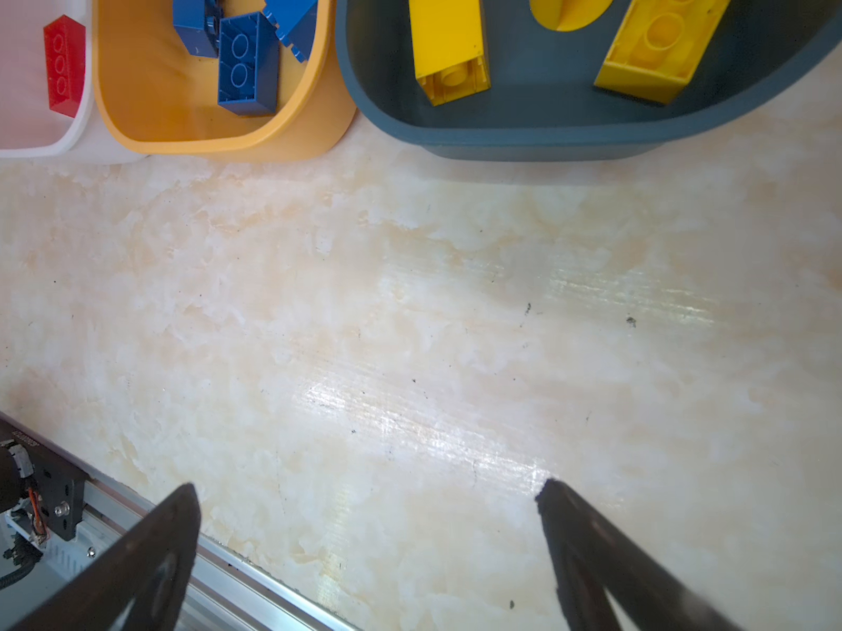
Question: Hey, is the shallow yellow plastic tub seen at (156, 86) within 0.2 m of your fingertips right now? (yes/no)
Answer: no

Question: Sideways, where's the red lego seen at (64, 33) compared to the fingertips? (in metres) Number only. Count right as positive.
Answer: -0.243

Question: fingertips to the dark blue-grey plastic tub seen at (541, 116), full move in tool frame pls
(in metres) Number only. Positive means right and down and forward.
Answer: [0.088, -0.085, 0.134]

Question: Please report the up or down distance, in the wrist camera image, between the gripper's pointing line and the red lego seen at (64, 33). (in metres) Number only. Use signs: + is down.
Answer: -0.141

